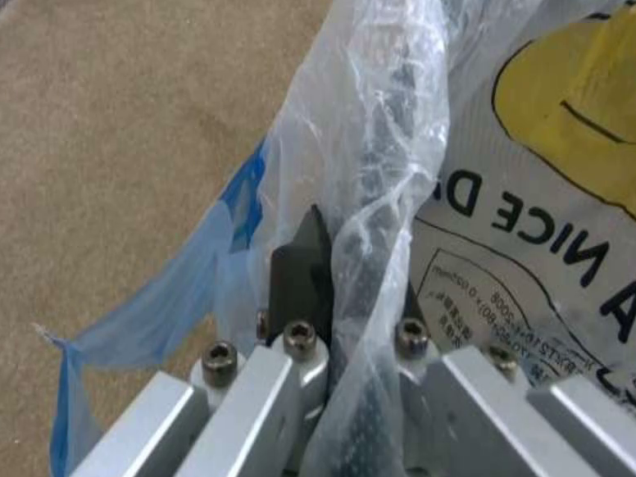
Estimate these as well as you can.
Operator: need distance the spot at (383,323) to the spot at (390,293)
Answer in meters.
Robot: 0.006 metres.
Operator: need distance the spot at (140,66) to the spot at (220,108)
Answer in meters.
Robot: 0.095 metres.
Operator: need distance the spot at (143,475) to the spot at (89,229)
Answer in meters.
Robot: 0.365 metres.
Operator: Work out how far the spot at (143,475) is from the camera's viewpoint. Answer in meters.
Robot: 0.069 metres.
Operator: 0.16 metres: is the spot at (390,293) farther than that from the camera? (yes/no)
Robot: No.
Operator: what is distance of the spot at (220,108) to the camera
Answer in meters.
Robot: 0.467 metres.
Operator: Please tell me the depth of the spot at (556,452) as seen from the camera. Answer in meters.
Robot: 0.070 metres.
